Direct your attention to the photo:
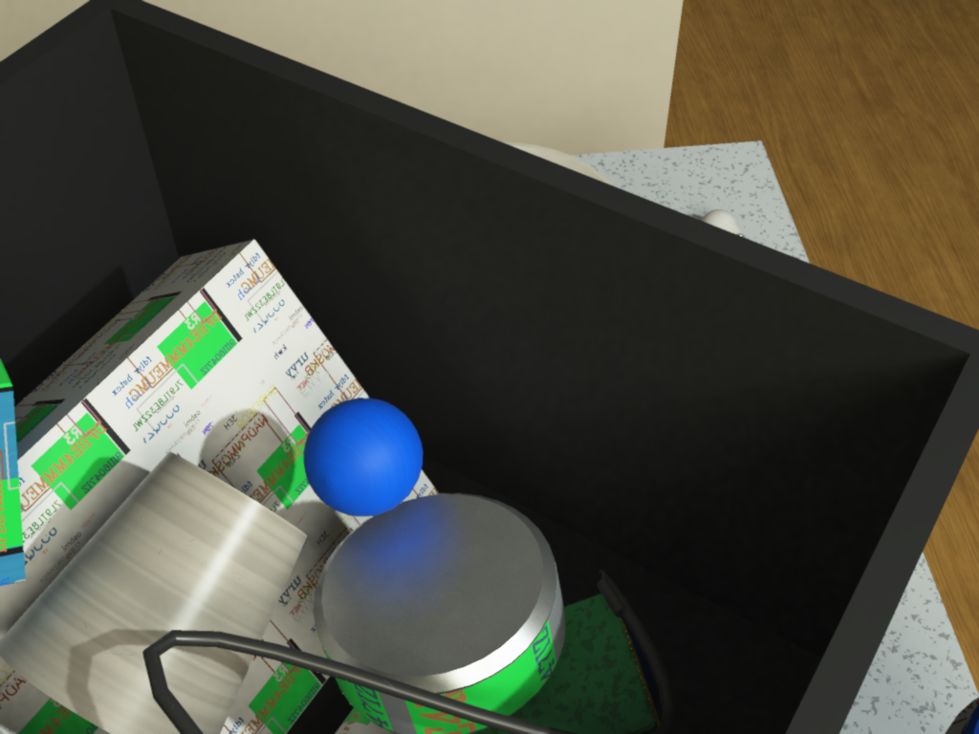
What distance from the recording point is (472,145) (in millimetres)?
469

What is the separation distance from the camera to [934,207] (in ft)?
6.395

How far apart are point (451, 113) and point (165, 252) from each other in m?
0.510

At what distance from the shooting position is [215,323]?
19.52 inches

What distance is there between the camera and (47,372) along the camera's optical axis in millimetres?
591

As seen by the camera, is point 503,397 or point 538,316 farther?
point 503,397

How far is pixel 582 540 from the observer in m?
0.609

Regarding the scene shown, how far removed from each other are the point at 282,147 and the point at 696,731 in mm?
314

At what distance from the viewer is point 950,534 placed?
61.22 inches

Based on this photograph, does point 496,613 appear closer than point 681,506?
Yes

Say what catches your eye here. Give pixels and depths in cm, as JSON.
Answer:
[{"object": "ball", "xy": [362, 457], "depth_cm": 42.2}, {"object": "cup", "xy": [153, 589], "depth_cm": 39.0}]

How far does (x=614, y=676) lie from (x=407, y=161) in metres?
0.214

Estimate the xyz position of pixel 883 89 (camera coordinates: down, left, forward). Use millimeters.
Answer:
(-485, -688, 2147)

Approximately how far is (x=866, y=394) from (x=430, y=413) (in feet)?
0.782

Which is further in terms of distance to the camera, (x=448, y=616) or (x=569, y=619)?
(x=569, y=619)

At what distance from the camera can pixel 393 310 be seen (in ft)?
1.860

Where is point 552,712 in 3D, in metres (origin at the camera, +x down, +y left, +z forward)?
(0.117, -0.021, 0.418)

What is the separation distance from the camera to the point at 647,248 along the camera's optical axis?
44.8 cm
